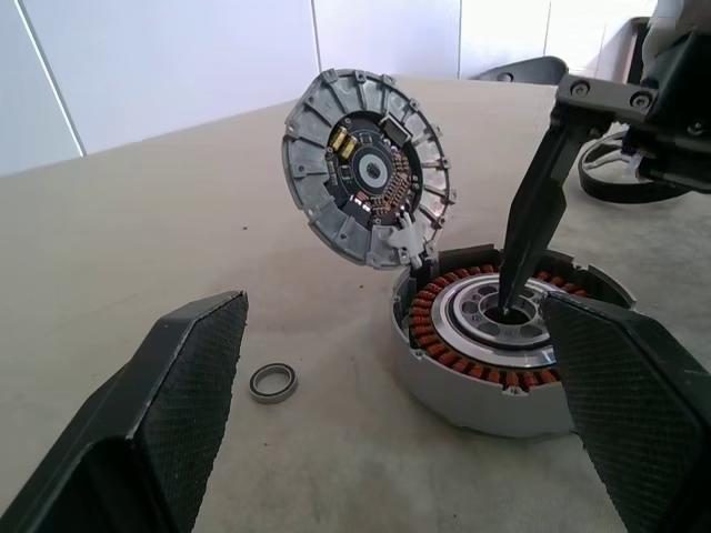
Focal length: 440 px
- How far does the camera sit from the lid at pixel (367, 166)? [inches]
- 6.9 in.
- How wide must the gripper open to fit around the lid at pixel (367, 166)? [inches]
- 3.2 in.
